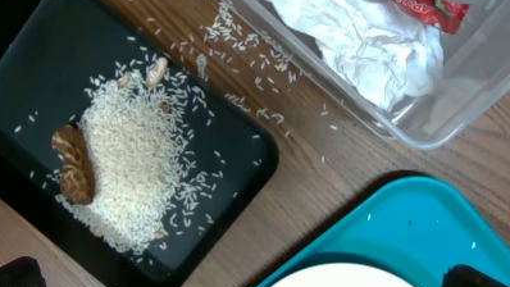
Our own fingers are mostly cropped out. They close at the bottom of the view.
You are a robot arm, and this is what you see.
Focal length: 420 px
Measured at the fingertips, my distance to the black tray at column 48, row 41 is 35.0 cm.
